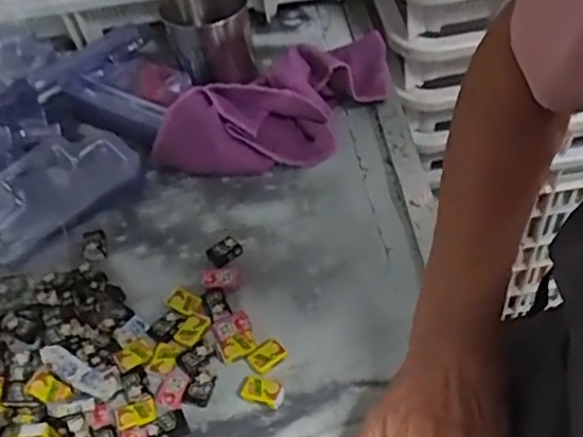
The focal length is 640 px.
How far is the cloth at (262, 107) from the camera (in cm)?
59.1
